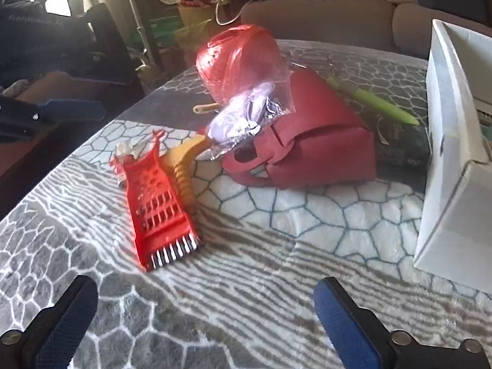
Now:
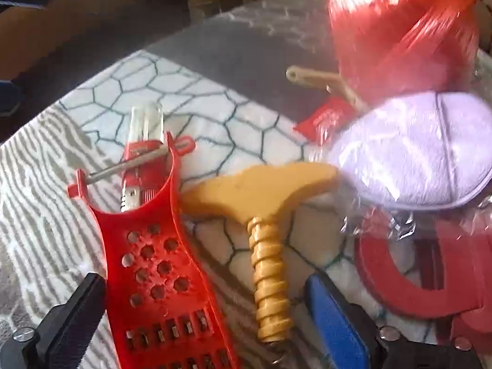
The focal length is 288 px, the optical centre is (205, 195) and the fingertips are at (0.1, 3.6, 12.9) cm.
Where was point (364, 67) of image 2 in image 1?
[218, 91]
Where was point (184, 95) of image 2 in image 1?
[141, 135]
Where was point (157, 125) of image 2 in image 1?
[130, 150]
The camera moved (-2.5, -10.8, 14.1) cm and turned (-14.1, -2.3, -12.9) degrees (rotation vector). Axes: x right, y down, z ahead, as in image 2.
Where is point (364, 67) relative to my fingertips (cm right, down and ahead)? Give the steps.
Match in image 1: (218, 91)
Lens distortion: too large to triangulate
Depth ≈ 12.2 cm
Right of the camera ≈ 8.3 cm
Down from the camera ≈ -6.6 cm
From the fingertips = (right, down, depth) - fingertips = (8.3, -6.6, 12.2) - (0.1, 3.6, 12.9) = (8.2, -10.2, -0.7) cm
Would closing now pinch that exact spot? no
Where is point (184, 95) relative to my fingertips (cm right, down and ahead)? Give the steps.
Match in image 1: (141, 135)
Lens distortion: small
Without the rotation = (141, 135) rotated by (14.1, 2.3, 12.9) degrees = (172, 44)
Shift in y = 44 - 95 = -51 px
Pixels from centre = 44 - 195 = -151 px
Depth = (focal length × move down - pixels from centre × move ahead) / shift = (288 × (-10.8) - (-151) × 14.1) / (-51) = (-3110.4 - (-2129.1)) / (-51) = -981.3 / (-51) = 19.2 cm
Right of the camera ≈ -1.4 cm
Down from the camera ≈ -6.9 cm
From the fingertips = (right, down, depth) - fingertips = (-1.4, -6.9, 19.2) - (0.1, 3.6, 12.9) = (-1.5, -10.5, 6.3) cm
Would closing now pinch that exact spot? no
